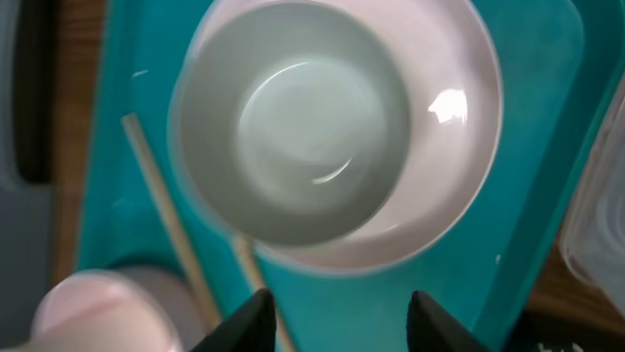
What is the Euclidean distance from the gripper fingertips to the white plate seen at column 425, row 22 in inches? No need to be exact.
Close to 6 in.
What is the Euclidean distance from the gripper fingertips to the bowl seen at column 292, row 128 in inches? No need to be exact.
Close to 6 in.
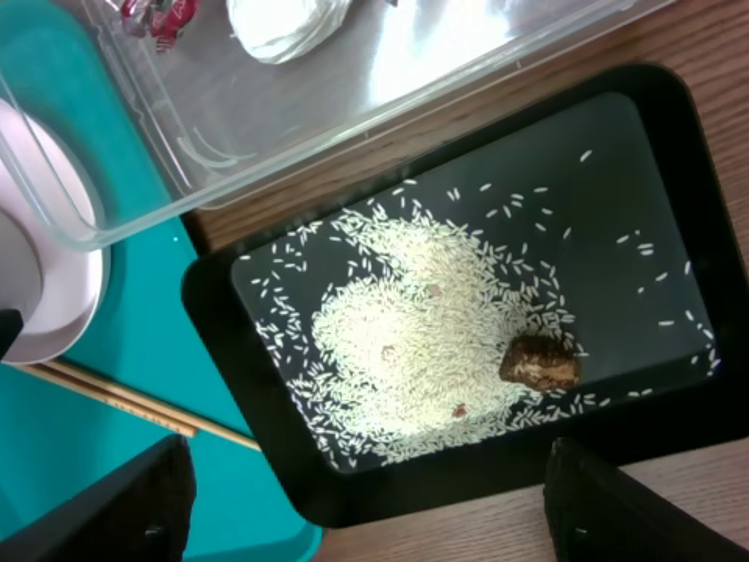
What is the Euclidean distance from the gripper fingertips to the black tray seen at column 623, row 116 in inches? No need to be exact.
Close to 9 in.
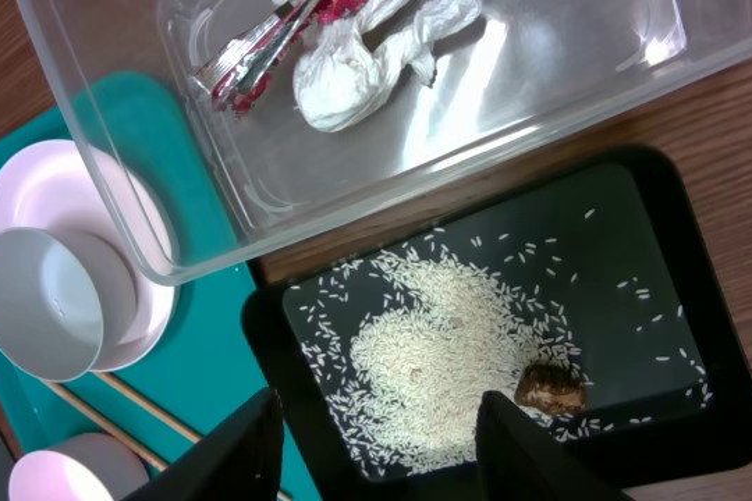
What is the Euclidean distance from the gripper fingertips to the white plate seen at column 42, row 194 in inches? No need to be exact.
Close to 16 in.
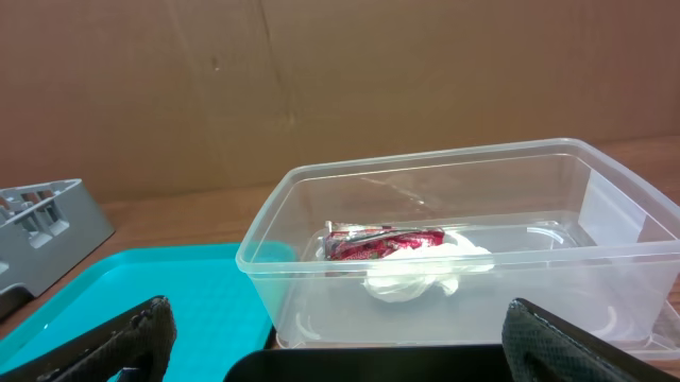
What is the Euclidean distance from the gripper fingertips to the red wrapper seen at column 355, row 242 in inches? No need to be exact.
Close to 10 in.
